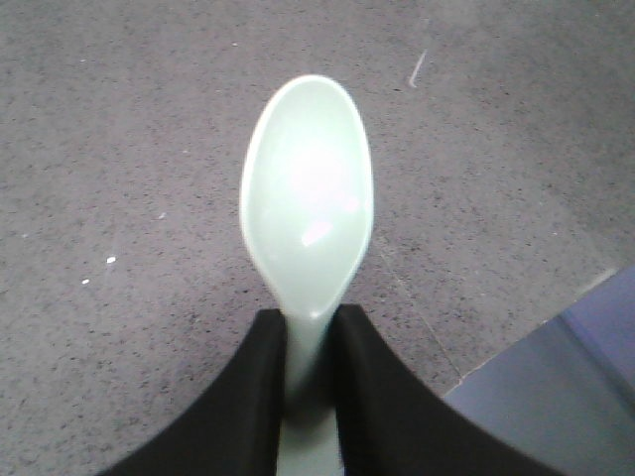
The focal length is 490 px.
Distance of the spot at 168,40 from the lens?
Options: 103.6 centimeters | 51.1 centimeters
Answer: 51.1 centimeters
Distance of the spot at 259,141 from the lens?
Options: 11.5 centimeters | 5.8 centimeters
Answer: 11.5 centimeters
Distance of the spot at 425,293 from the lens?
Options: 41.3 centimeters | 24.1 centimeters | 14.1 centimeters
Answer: 41.3 centimeters
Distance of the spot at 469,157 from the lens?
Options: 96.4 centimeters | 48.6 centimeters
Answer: 48.6 centimeters
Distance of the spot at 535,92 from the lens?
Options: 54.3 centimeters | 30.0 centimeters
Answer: 54.3 centimeters
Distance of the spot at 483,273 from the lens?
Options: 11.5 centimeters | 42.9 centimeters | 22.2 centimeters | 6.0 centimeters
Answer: 42.9 centimeters
